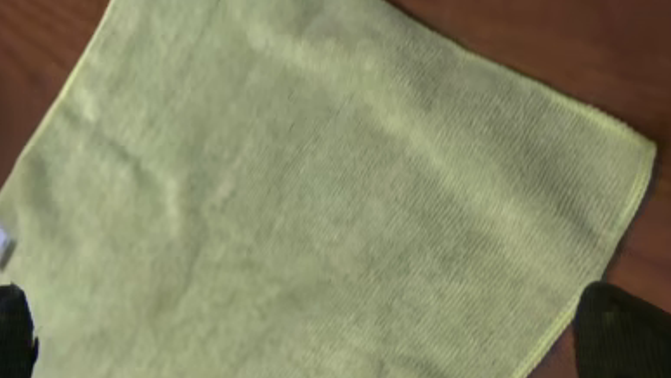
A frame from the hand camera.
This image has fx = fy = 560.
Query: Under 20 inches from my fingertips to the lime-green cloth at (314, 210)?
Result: Yes.
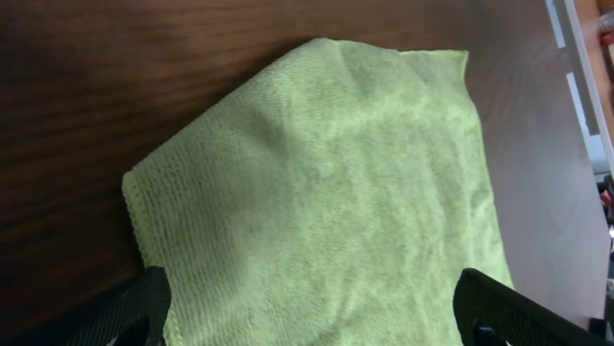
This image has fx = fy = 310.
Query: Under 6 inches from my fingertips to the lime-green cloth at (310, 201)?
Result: Yes.
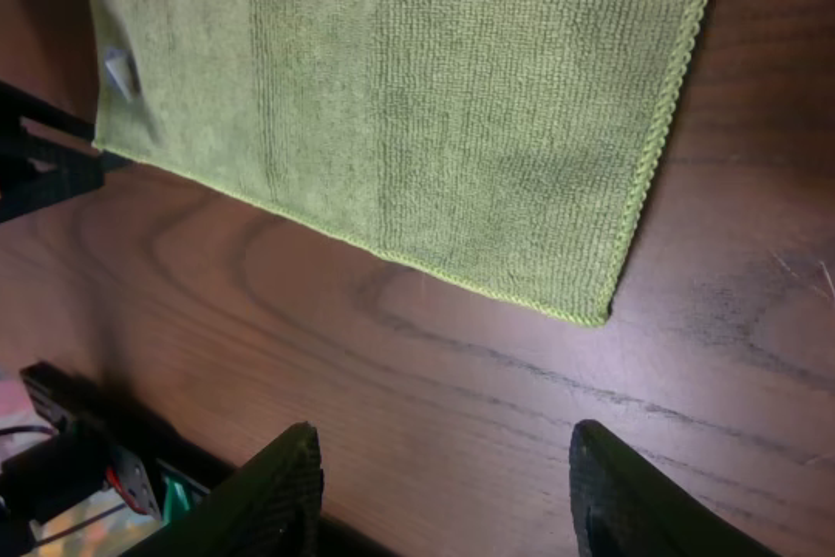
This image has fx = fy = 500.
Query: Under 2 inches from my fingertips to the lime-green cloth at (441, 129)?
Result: No.
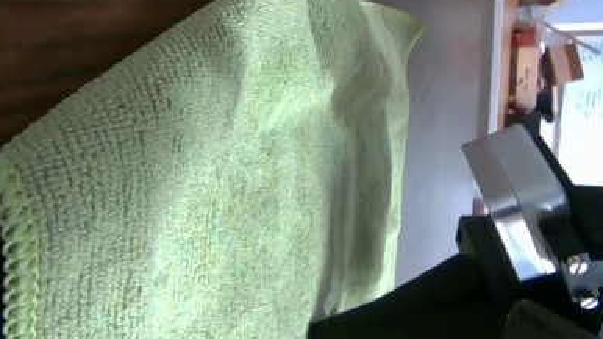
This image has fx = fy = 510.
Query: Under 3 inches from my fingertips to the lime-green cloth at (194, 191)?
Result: Yes.
